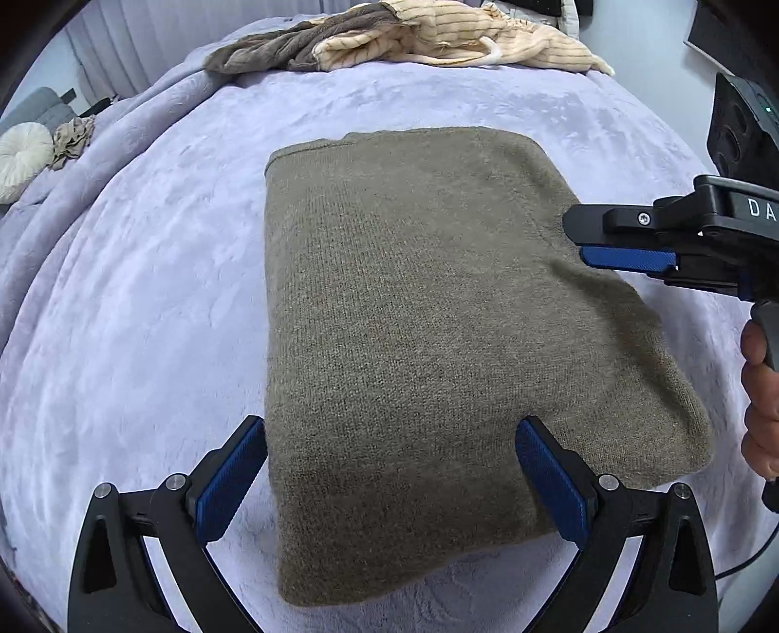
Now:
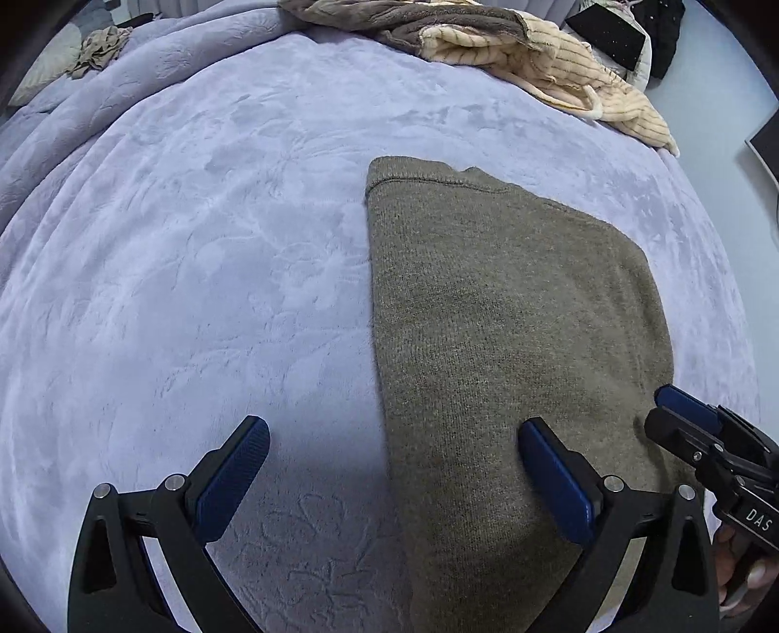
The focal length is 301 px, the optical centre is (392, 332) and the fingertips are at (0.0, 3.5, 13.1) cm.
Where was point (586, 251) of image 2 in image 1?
[444, 152]
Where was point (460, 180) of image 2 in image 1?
[328, 143]
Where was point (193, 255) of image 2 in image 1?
[162, 255]
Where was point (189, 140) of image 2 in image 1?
[153, 189]
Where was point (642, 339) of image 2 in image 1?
[534, 201]
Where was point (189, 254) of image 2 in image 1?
[159, 256]
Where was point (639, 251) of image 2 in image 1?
[517, 136]
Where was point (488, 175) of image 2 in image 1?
[358, 133]
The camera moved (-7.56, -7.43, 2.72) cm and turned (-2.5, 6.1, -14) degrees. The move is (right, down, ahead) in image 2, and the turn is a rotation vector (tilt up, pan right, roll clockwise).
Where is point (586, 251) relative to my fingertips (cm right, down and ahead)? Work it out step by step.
Match in image 1: (444, 152)
Lens distortion: too large to triangulate
Depth: about 15.9 cm
Right of the camera: about 12.5 cm
Down from the camera: about -5.2 cm
Offset = (right, down, depth) - fingertips = (12.5, -5.2, 15.9) - (0.0, 3.5, 13.1) = (12.5, -8.7, 2.8) cm
Between the fingers? no
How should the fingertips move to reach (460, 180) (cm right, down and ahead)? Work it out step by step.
Match in image 1: (328, 143)
Lens distortion: too large to triangulate
Depth: about 16.1 cm
Right of the camera: about 4.1 cm
Down from the camera: about -9.1 cm
Offset = (right, down, depth) - fingertips = (4.1, -9.1, 16.1) - (0.0, 3.5, 13.1) = (4.1, -12.6, 3.0) cm
Between the fingers? no
